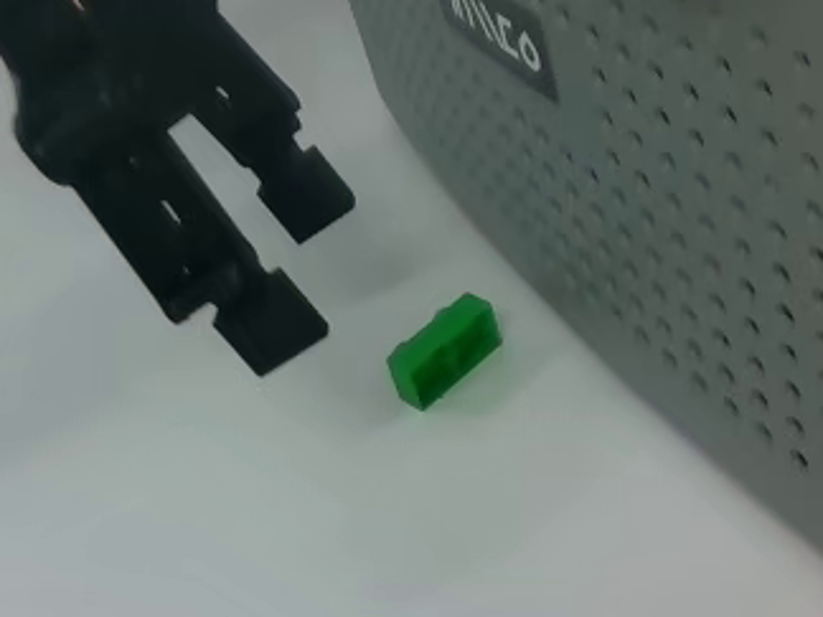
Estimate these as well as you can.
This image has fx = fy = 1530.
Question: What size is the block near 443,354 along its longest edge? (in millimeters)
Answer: The longest side of the block near 443,354 is approximately 34 mm.

